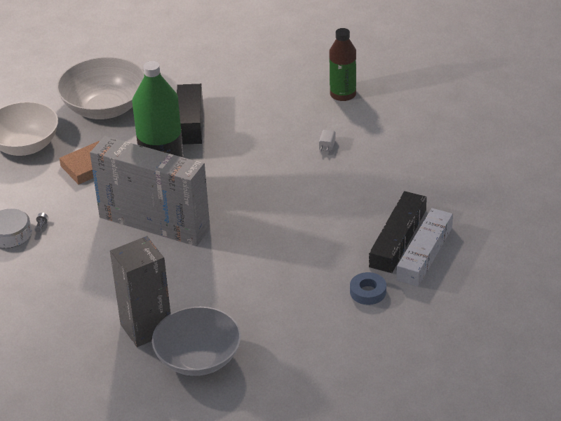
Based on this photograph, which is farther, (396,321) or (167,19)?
(167,19)

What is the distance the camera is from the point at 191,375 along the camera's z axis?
2.614m

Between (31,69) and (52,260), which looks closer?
(52,260)

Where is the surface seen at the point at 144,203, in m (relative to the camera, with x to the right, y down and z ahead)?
(-0.261, -0.014, 2.897)

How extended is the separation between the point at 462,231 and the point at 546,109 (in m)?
0.439

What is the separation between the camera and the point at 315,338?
8.894 ft

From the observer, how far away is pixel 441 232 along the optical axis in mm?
2860

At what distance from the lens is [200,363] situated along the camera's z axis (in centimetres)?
266.8

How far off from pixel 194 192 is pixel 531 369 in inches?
27.76

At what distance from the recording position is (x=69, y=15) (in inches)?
139.36

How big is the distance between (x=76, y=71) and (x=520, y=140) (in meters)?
0.968

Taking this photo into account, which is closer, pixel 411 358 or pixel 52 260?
pixel 411 358

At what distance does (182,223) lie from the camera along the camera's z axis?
2885 mm

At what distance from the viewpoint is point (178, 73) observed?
131.83 inches

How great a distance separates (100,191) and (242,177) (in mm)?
304

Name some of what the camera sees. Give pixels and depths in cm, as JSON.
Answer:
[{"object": "box", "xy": [140, 288], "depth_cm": 262.8}, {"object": "bottle", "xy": [342, 67], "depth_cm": 319.1}]

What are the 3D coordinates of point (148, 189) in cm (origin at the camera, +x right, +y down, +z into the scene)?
(-25.2, -4.1, 286.8)

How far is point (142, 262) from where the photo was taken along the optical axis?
260.6 centimetres
